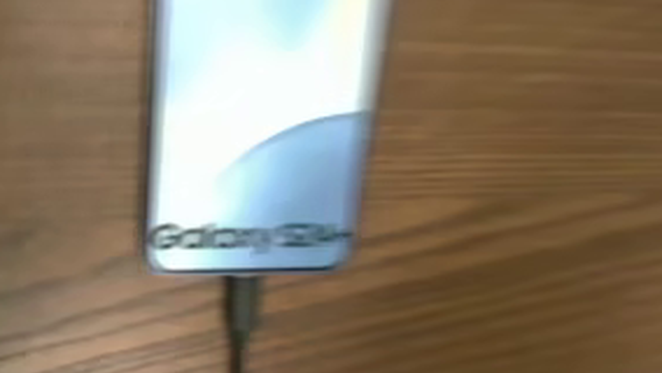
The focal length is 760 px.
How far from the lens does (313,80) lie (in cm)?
25.5

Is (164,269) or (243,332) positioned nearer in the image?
(164,269)

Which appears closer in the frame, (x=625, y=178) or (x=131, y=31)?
(x=131, y=31)

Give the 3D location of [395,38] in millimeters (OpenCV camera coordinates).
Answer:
(20, -50, 273)

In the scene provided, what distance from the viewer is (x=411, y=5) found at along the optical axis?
10.73 inches

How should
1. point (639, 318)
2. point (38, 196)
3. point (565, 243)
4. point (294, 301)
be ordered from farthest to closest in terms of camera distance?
point (639, 318), point (565, 243), point (294, 301), point (38, 196)

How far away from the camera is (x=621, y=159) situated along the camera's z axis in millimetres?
328

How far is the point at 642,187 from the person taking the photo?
13.26 inches

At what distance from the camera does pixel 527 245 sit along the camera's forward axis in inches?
12.64

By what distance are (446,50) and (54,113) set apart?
138 mm

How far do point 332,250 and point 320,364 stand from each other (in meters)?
0.051

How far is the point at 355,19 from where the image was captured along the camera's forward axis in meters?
0.255

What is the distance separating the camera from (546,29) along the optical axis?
29.7cm

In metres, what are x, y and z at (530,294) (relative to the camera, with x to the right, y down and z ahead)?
(0.079, 0.045, 0.328)

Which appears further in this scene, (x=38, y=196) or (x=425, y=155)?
(x=425, y=155)

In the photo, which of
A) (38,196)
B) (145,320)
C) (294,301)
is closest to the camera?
(38,196)

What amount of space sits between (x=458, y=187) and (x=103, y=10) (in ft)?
0.480

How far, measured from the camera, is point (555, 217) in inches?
12.70

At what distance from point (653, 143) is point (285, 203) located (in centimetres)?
15.9

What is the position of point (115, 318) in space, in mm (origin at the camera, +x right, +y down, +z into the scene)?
(-75, 46, 255)

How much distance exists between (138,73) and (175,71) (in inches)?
0.51

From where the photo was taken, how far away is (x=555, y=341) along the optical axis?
34.1 centimetres

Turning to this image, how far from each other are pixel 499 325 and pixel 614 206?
6.6cm
